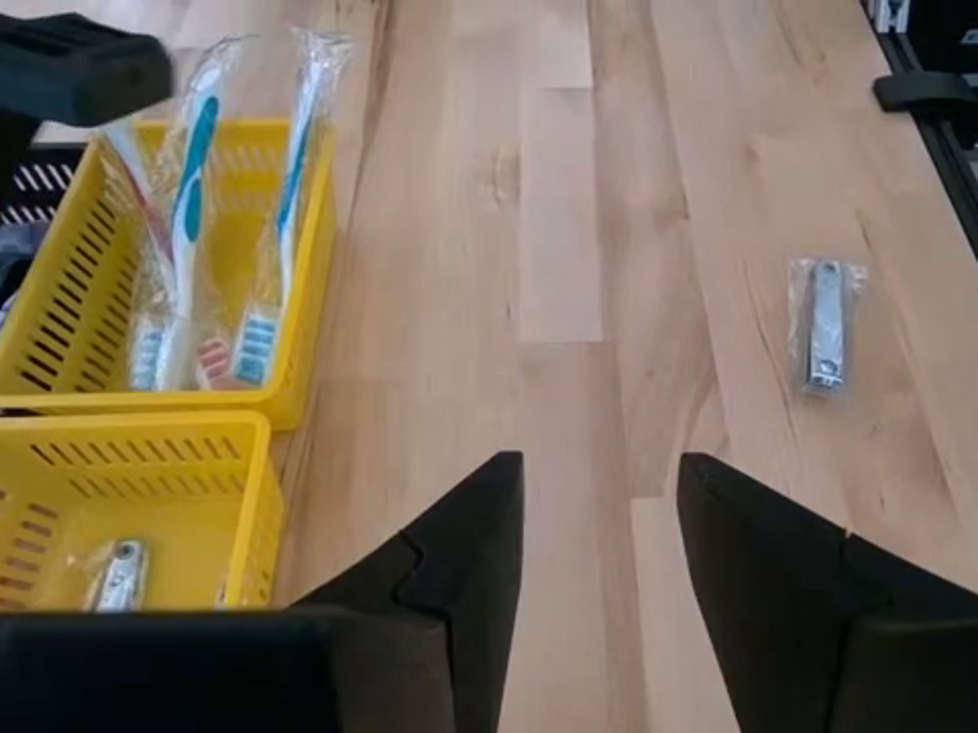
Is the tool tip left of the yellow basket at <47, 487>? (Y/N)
N
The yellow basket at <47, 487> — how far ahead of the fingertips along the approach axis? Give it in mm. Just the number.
128
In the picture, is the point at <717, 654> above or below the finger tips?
below
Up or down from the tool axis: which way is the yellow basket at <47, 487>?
down
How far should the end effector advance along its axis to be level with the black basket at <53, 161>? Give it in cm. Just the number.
23.1
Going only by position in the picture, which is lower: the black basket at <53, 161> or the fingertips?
the fingertips
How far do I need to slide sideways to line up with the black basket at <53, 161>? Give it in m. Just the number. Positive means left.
+0.246
